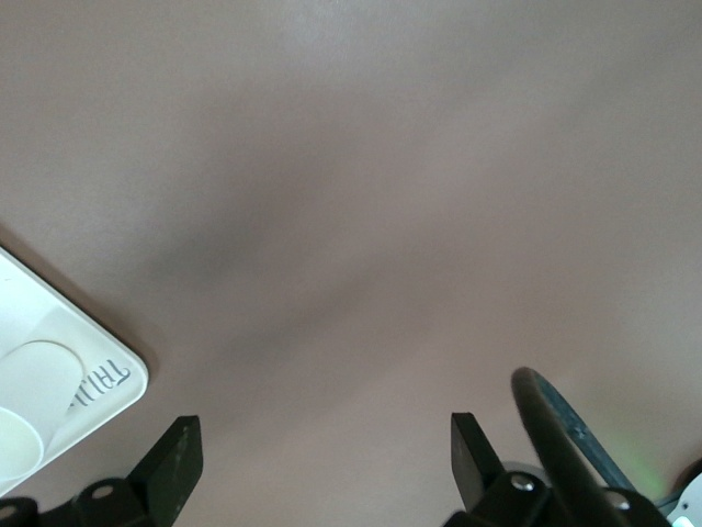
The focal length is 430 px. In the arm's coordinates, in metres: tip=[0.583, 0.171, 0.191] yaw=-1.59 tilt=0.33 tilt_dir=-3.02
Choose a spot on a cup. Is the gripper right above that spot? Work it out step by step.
Cup: pixel (42, 372)
Where the gripper would land: (324, 235)
Offset right in the picture: about -0.222 m
Offset up in the picture: about -0.089 m
Picture right, in the arm's axes = (cos(yaw), sin(yaw)) = (cos(-1.59), sin(-1.59)) = (-0.019, -1.000)
Picture up, in the arm's axes = (-sin(yaw), cos(yaw)) = (1.000, -0.019)
Move = offset right * picture right + offset up * picture up = -0.222 * (-0.019, -1.000) + (-0.089) * (1.000, -0.019) = (-0.085, 0.224) m
Target = tip + move = (0.583, 0.171) + (-0.085, 0.224) = (0.498, 0.395) m
Length of the move = sqrt((-0.085)^2 + 0.224^2) = 0.240 m
Lined up (within 0.02 m)? 0.240 >= 0.02, so no
